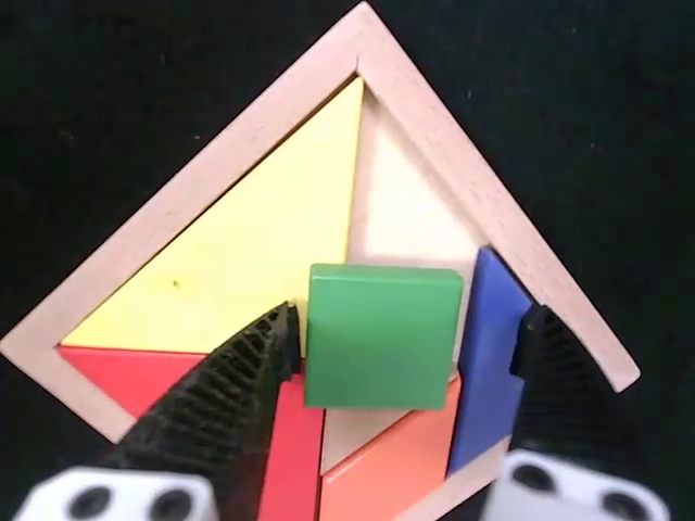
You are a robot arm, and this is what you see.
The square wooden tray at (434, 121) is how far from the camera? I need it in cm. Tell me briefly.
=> Roughly 11.8 cm.
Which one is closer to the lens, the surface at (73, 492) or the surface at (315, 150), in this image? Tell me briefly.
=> The nearer one is the surface at (73, 492).
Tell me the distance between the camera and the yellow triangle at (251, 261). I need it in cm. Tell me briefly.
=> 12.5 cm from the camera.
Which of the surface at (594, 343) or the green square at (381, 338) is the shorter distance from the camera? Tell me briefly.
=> The green square at (381, 338) is in front.
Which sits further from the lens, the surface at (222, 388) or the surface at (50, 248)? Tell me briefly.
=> It would be the surface at (50, 248).
